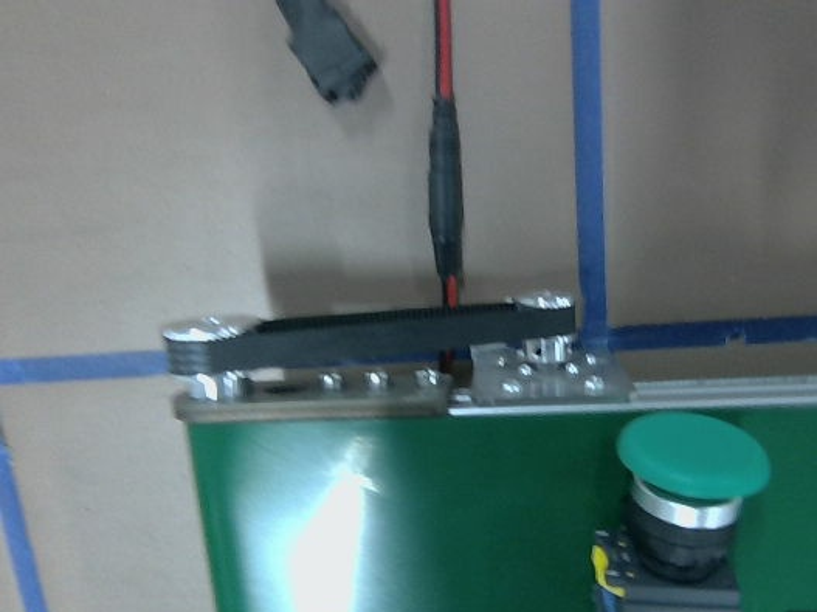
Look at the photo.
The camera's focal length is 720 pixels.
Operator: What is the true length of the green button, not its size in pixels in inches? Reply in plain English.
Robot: close to 1.7 inches
